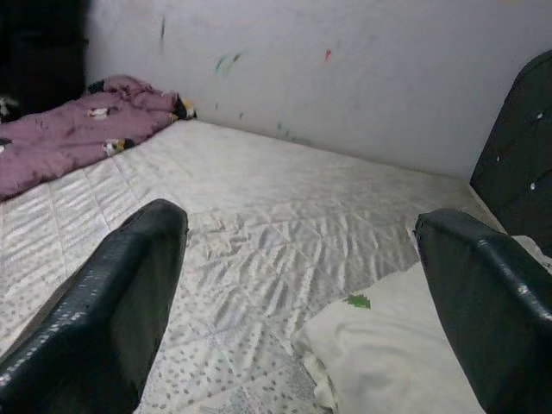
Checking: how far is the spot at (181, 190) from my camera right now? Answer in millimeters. It's 998 millimeters away.
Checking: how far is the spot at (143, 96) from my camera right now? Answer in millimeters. It's 1532 millimeters away.
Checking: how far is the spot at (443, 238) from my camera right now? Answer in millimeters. It's 87 millimeters away.
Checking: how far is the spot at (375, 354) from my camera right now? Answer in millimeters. It's 449 millimeters away.
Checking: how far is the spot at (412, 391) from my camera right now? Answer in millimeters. It's 409 millimeters away.
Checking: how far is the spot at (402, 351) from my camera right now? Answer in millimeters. It's 442 millimeters away.
